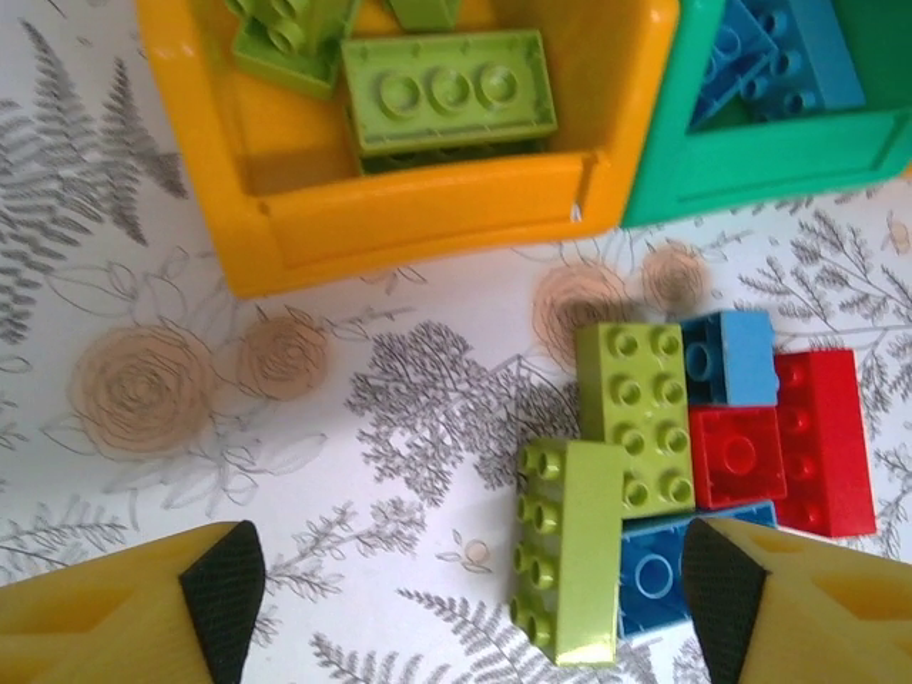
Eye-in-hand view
(1) If I drag the blue brick at (x=730, y=366) straight toward the lime green brick at (x=466, y=89), which way does it move in the image, right or left?
Solution: Left
(2) Is pulling the lime green brick at (x=466, y=89) to the left in the photo a way to move it away from the larger lime lego at (x=631, y=376)?
Solution: Yes
(3) If the image were rotated by four quarter turns, would the blue brick at (x=730, y=366) sit on the left or right?
Solution: Right
(4) Left or right: which direction should I push the larger lime lego at (x=631, y=376) to widen its gap from the photo's centre line?
Solution: Right
